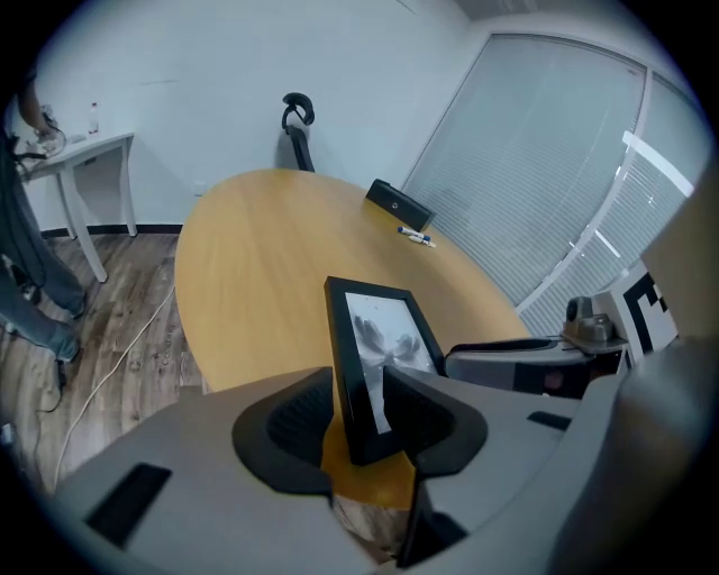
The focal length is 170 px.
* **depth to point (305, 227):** 26.0 centimeters
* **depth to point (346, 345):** 12.3 centimeters
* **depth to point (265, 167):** 98.0 centimeters
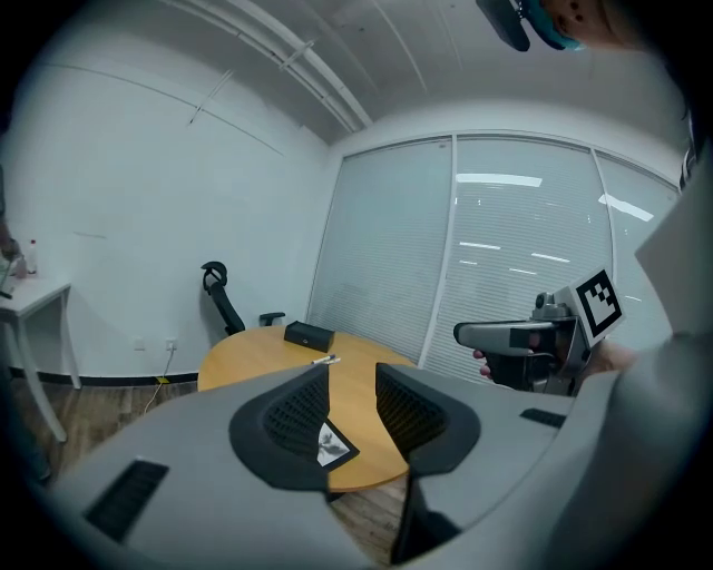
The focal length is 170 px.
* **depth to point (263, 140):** 115.9 centimeters
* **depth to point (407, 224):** 122.3 centimeters
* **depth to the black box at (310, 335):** 87.8 centimeters
